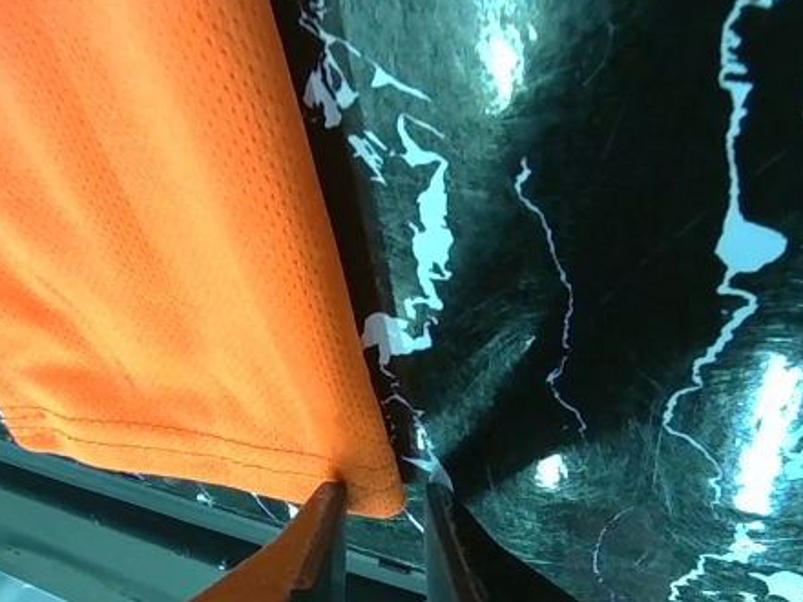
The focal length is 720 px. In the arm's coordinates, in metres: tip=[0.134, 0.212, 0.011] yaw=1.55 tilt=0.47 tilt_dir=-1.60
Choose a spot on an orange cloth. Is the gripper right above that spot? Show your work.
Orange cloth: pixel (66, 219)
Going straight down, the gripper lands at: (383, 498)
Gap right in the picture: about -0.061 m
Gap up in the picture: about 0.052 m
Picture right, in the arm's axes = (cos(yaw), sin(yaw)) = (cos(1.55), sin(1.55)) = (0.021, 1.000)
Picture up, in the arm's axes = (-sin(yaw), cos(yaw)) = (-1.000, 0.021)
Move = gap right * picture right + gap up * picture up = -0.061 * (0.021, 1.000) + 0.052 * (-1.000, 0.021) = (-0.053, -0.060) m
New position = tip + move = (0.134, 0.212) + (-0.053, -0.060) = (0.081, 0.152) m
Length of the move = sqrt((-0.053)^2 + (-0.060)^2) = 0.080 m
Lined up (within 0.02 m)? 0.080 >= 0.02, so no
